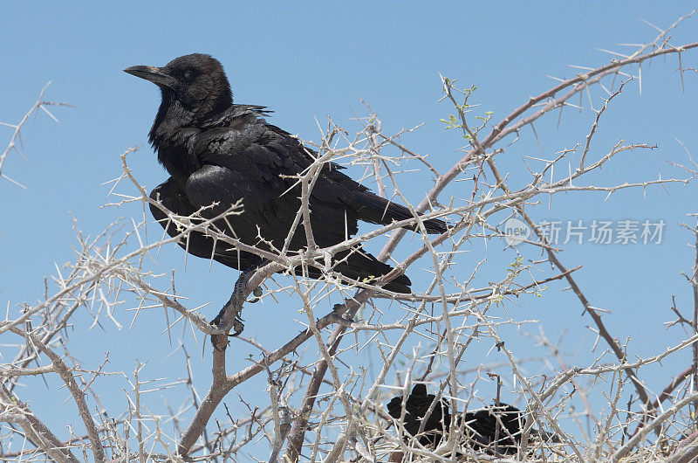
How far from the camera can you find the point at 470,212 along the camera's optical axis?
6191mm

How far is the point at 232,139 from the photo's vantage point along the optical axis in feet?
29.0

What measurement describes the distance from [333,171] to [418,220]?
400 centimetres

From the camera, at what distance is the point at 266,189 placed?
27.8 feet

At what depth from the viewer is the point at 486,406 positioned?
22.6 feet

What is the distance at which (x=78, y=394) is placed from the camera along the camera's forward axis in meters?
6.61

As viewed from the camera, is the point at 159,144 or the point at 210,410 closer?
the point at 210,410

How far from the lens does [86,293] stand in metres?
5.32

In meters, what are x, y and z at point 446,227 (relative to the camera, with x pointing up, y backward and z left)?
(0.02, -7.55, -0.55)

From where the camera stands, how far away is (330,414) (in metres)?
6.61

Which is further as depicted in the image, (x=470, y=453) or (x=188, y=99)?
(x=188, y=99)

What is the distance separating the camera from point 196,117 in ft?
32.1

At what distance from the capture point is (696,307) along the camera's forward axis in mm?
8109

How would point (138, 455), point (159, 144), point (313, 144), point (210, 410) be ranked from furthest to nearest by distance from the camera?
1. point (159, 144)
2. point (210, 410)
3. point (138, 455)
4. point (313, 144)

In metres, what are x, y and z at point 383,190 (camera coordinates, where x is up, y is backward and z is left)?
(0.31, -10.02, -0.26)

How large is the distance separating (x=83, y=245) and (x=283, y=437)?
2.31 metres

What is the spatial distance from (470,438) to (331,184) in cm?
293

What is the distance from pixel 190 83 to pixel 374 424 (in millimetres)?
5346

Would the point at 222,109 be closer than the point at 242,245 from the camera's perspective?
No

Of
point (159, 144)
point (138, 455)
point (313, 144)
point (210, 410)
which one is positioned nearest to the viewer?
point (313, 144)

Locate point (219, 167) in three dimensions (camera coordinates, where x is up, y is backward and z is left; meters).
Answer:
(0.41, -8.52, 0.83)

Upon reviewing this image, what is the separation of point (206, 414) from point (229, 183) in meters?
1.49

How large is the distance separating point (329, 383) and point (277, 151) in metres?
1.61
